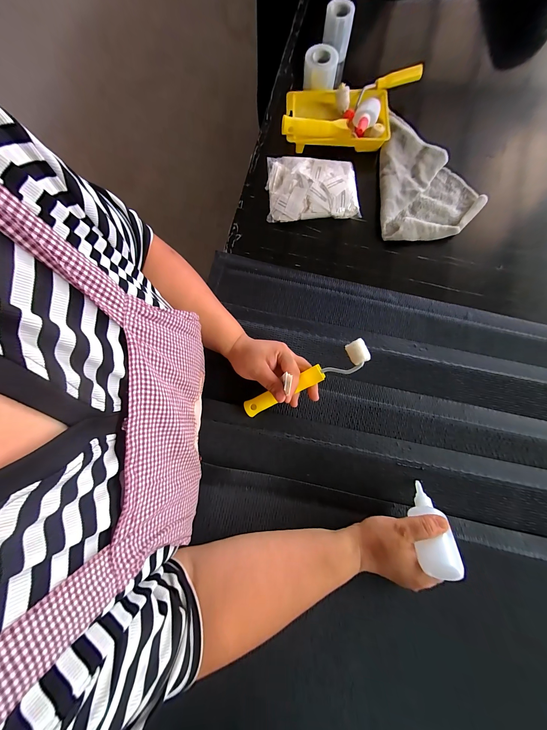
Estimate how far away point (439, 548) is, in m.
0.311
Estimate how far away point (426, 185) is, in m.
0.459
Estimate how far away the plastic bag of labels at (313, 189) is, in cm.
48.3
